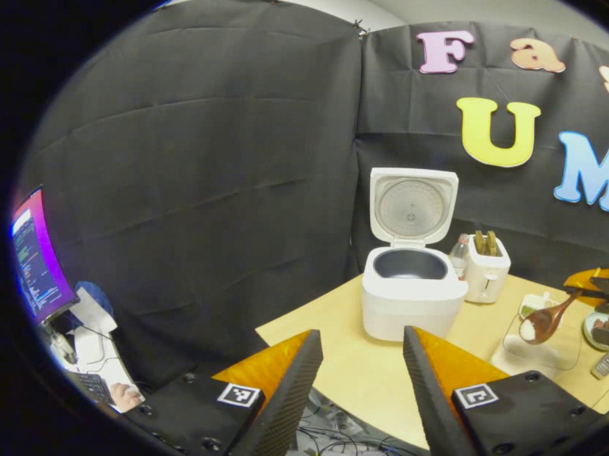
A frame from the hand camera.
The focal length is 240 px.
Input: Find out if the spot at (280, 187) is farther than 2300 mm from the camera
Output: No
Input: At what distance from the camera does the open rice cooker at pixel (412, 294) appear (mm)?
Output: ~446 mm
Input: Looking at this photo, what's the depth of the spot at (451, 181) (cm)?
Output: ~58.0 cm
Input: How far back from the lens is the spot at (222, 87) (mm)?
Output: ~725 mm
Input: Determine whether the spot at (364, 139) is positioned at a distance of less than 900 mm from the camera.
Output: No
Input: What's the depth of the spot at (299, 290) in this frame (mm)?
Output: ~1274 mm
